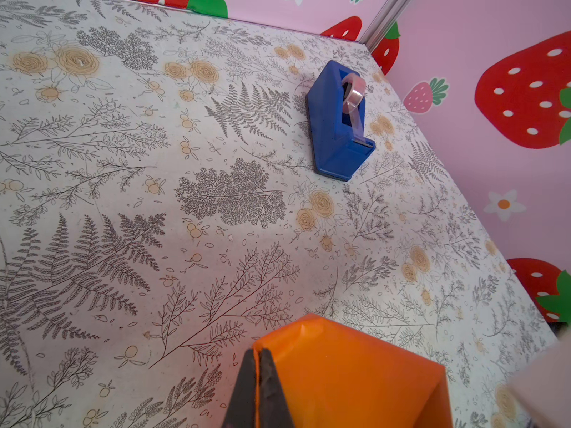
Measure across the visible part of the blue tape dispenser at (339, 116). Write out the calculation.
Real span ≈ 16.4 cm
Edges: (332, 60), (348, 180)
Span in pixels = sqrt((348 - 332)^2 + (180 - 60)^2) = 121 px
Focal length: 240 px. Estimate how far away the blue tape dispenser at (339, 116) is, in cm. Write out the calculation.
Distance = focal length * real span / span in pixels = 240 * 16.4 / 121 = 32.5 cm
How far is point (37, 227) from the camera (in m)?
0.189
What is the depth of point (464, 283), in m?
0.380
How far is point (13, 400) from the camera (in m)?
0.151
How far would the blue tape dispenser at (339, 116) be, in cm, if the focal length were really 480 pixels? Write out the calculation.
Distance = focal length * real span / span in pixels = 480 * 16.4 / 121 = 65.1 cm
